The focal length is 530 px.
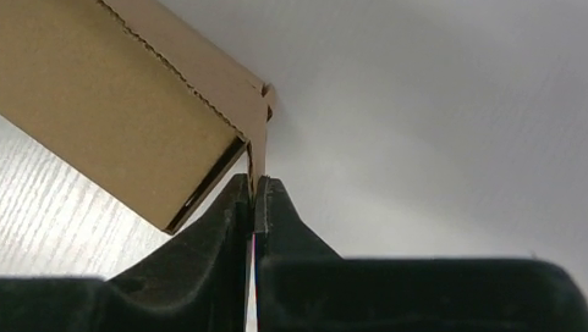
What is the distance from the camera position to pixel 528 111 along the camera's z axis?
25.4cm

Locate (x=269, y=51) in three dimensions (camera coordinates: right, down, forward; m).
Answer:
(-0.012, -0.054, 0.246)

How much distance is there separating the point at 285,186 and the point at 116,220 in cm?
8.3

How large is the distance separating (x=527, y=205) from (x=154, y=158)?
0.609 feet

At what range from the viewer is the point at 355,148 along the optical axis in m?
0.25

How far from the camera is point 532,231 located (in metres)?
0.26

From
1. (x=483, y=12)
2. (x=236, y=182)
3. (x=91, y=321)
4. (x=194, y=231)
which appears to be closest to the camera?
(x=91, y=321)

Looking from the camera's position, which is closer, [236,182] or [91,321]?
[91,321]

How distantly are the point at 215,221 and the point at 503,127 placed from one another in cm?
18.9

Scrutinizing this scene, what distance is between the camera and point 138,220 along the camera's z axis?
257mm

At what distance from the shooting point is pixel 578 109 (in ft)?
0.84

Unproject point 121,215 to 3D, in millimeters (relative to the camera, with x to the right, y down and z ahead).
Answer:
(-83, 24, 256)

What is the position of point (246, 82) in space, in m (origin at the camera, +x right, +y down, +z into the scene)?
(-0.022, -0.038, 0.239)

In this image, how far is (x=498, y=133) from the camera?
0.26 m

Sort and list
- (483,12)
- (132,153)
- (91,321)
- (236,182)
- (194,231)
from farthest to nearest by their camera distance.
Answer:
(483,12), (132,153), (236,182), (194,231), (91,321)

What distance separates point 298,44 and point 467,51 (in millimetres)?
80

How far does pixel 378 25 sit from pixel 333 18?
0.02 metres

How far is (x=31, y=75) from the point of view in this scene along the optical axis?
15.5 cm

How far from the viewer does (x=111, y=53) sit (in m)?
0.15

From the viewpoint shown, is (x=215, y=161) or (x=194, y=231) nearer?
(x=194, y=231)

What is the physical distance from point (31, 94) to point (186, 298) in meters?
0.12

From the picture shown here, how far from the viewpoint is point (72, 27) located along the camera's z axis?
15.1 centimetres

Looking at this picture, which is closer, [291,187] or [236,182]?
[236,182]
